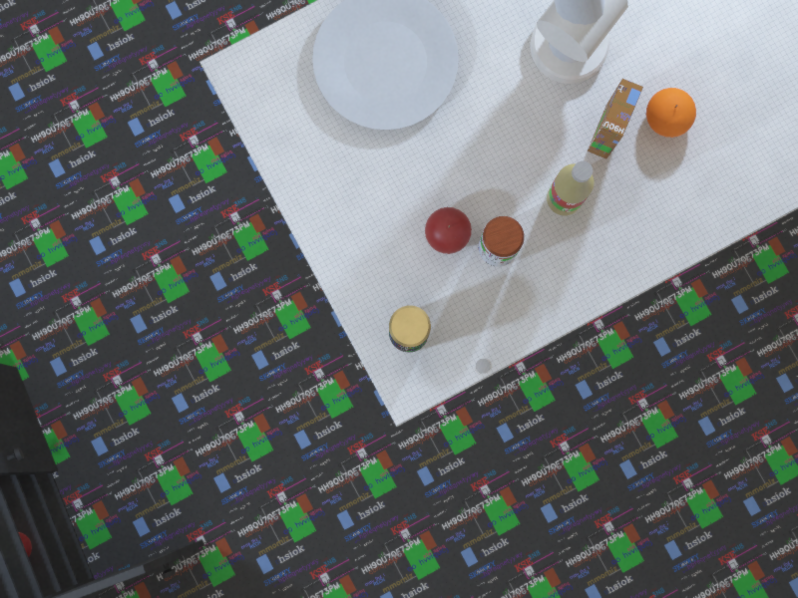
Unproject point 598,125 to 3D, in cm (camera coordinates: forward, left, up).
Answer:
(238.9, -33.1, 28.8)

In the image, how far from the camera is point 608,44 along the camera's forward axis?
241.2 centimetres

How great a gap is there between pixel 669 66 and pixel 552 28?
0.298m

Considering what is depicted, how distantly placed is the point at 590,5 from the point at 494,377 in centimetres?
122.6

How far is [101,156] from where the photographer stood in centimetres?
327.7

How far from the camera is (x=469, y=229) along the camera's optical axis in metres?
2.355

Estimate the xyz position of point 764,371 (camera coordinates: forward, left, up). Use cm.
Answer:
(323.3, -81.8, -16.2)

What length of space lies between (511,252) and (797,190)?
1.708 feet

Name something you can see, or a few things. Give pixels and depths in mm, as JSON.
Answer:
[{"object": "box", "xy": [614, 119], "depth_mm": 2255}, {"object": "can", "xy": [409, 328], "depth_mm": 2267}]

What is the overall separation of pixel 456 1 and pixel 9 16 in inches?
51.93

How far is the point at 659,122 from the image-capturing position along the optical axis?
7.767 feet

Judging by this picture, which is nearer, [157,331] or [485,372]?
[485,372]

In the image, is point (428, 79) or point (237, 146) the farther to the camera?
point (237, 146)

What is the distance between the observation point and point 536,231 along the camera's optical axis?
2409 mm

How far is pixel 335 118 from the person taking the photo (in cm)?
242.8

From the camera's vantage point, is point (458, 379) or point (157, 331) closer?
point (458, 379)

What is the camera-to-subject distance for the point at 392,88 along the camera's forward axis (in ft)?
7.973

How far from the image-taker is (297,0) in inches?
130.72
